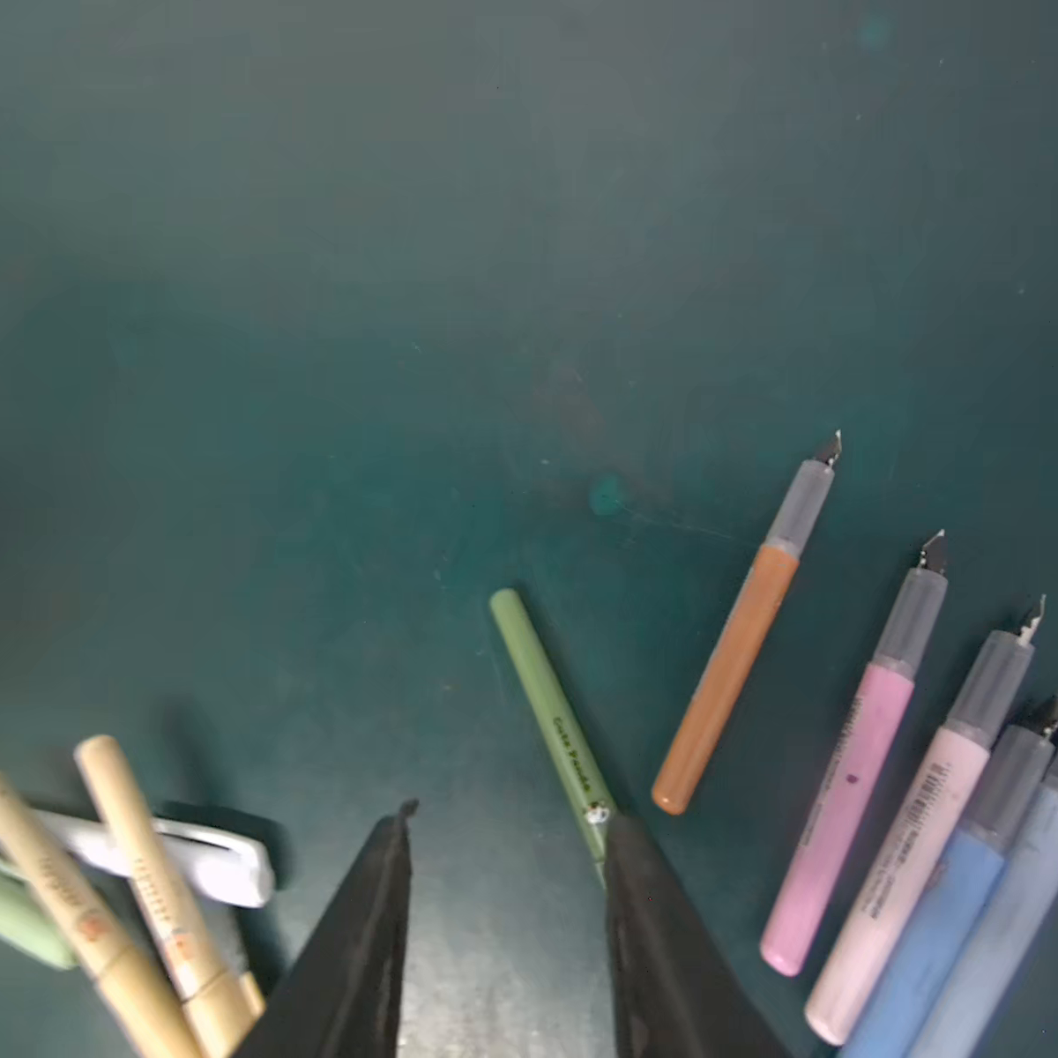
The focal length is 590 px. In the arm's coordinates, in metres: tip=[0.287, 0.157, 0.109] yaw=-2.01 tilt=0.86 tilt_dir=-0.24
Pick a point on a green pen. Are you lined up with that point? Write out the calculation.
Green pen: at (566, 743)
Spot straight below the gripper: (566, 806)
Error right in the image ≈ 0.001 m
Error up in the image ≈ 0.016 m
Image right, in the arm's axes = (cos(yaw), sin(yaw)) = (cos(-2.01), sin(-2.01)) = (-0.425, -0.905)
Image up, in the arm's axes = (-sin(yaw), cos(yaw)) = (0.905, -0.425)
Move = error right · image right + error up · image up = 0.001 · (-0.425, -0.905) + 0.016 · (0.905, -0.425) = (0.014, -0.008) m
Goal = tip + move = (0.287, 0.157) + (0.014, -0.008) = (0.301, 0.149) m
Distance to move = √(0.014² + (-0.008)²) = 0.016 m
Lined up (within 0.02 m)? 0.016 < 0.02, so yes
